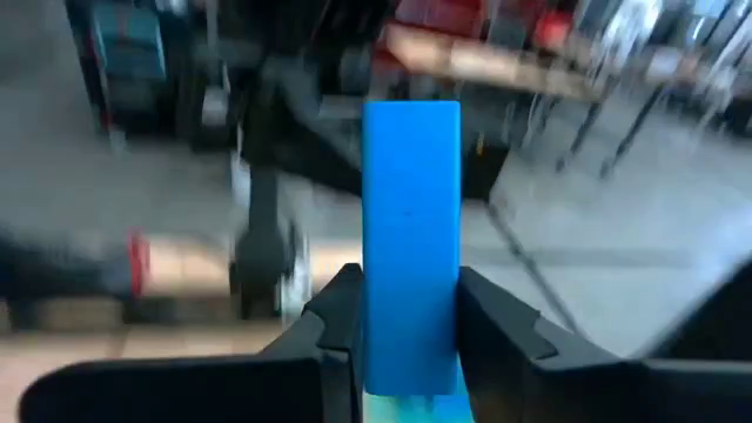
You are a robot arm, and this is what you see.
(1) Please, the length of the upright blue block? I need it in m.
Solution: 0.071 m
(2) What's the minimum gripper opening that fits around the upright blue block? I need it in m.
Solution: 0.023 m
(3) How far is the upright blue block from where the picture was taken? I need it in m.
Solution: 0.091 m
